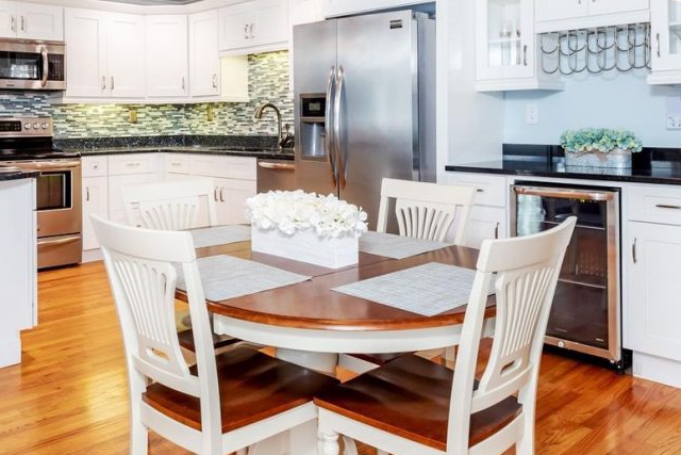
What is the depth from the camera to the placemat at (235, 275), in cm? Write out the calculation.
Opposite edges: (177, 287), (307, 276)
Real size across the line of sight ≈ 37.8 cm
Size in the image = sqrt((307 - 177)^2 + (287 - 276)^2) = 130 px
Focal length ≈ 720 px
Depth = focal length * real size / size in the image = 720 * 37.8 / 130 = 209.4 cm
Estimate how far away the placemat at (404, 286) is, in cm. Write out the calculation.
Opposite edges: (334, 290), (475, 271)
Real size across the line of sight ≈ 38.2 cm
Size in the image = sqrt((475 - 334)^2 + (290 - 271)^2) = 142 px
Depth = focal length * real size / size in the image = 720 * 38.2 / 142 = 193.7 cm
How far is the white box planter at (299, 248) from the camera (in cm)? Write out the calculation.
Opposite edges: (251, 245), (359, 253)
Real size across the line of sight ≈ 34.7 cm
Size in the image = sqrt((359 - 251)^2 + (253 - 245)^2) = 108 px
Depth = focal length * real size / size in the image = 720 * 34.7 / 108 = 231.3 cm
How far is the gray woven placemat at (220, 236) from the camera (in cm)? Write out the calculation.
Opposite edges: (193, 238), (250, 231)
Real size across the line of sight ≈ 22.0 cm
Size in the image = sqrt((250 - 193)^2 + (238 - 231)^2) = 57 px
Depth = focal length * real size / size in the image = 720 * 22.0 / 57 = 277.9 cm
